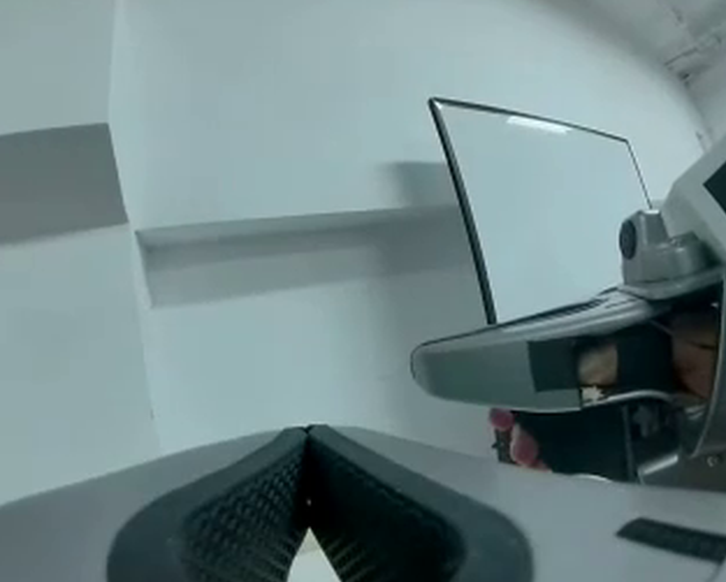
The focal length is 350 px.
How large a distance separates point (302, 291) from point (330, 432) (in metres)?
0.744

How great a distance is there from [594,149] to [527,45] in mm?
615

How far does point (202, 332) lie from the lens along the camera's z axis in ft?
2.360

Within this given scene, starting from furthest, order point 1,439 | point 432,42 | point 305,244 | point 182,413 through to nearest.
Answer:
point 432,42, point 305,244, point 182,413, point 1,439

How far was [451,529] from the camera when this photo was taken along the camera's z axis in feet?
0.207

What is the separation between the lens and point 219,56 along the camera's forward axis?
0.667 m

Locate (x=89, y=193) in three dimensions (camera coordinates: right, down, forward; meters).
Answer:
(-0.457, -0.162, 0.463)

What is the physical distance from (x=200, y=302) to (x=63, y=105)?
0.483m

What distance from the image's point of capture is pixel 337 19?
2.753ft

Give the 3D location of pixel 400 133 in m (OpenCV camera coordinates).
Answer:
(0.105, -0.403, 0.856)

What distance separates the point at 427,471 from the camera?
8.3 centimetres

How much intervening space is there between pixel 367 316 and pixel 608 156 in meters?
1.035

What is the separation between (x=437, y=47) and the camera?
1.001m

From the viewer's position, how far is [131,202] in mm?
552

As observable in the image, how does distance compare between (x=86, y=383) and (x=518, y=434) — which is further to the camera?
(x=86, y=383)

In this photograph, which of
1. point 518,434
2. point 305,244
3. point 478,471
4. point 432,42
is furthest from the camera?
point 432,42

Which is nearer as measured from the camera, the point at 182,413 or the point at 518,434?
the point at 518,434

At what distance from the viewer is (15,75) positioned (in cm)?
33.2

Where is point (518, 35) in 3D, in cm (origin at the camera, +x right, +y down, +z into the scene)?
(71.0, -106.2, 125.9)

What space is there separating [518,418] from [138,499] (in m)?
0.169

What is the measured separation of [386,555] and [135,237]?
0.680 metres

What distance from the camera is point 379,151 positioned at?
2.680 feet

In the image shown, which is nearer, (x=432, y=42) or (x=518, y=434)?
(x=518, y=434)
